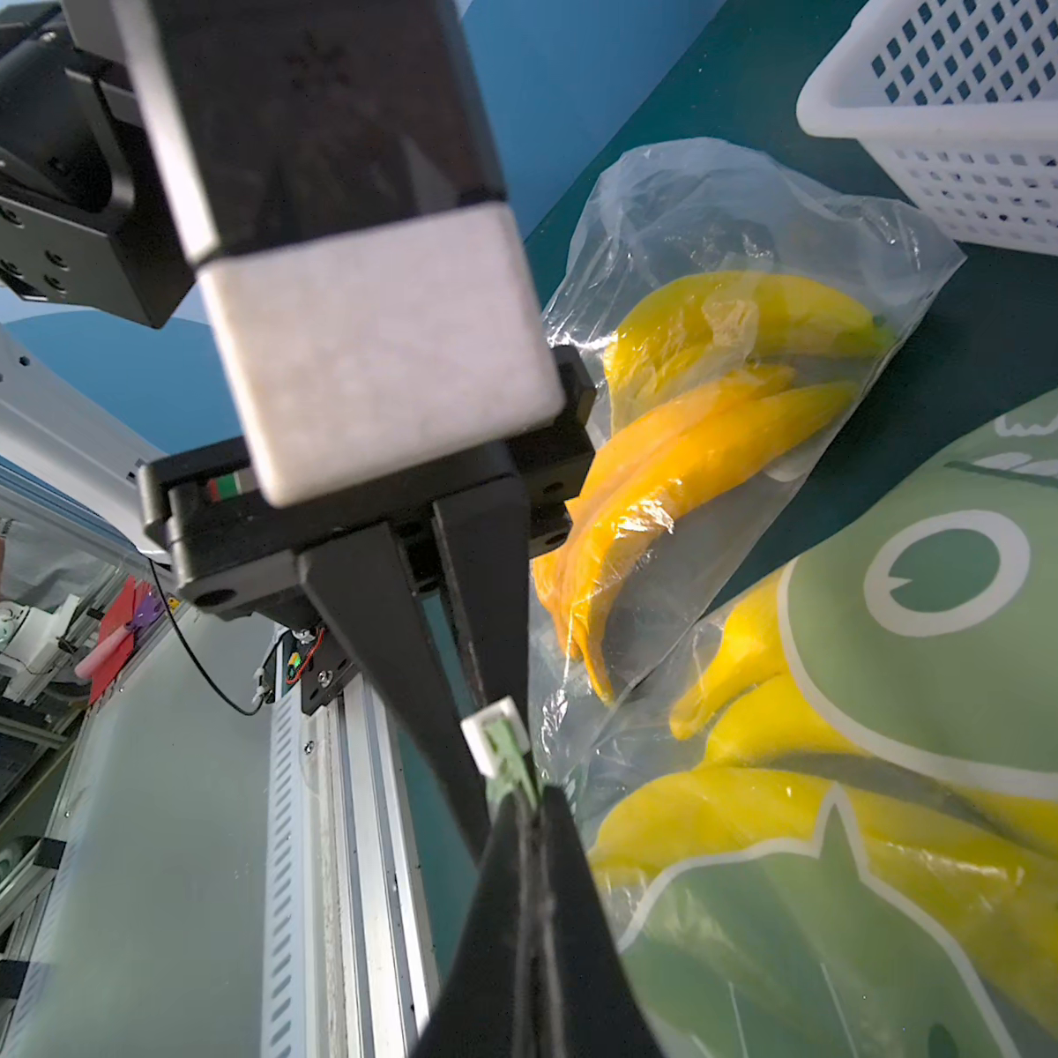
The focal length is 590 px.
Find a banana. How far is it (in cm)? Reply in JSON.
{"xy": [711, 321], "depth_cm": 31.3}
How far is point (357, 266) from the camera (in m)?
0.060
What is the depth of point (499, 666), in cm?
11.8
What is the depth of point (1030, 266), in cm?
28.3
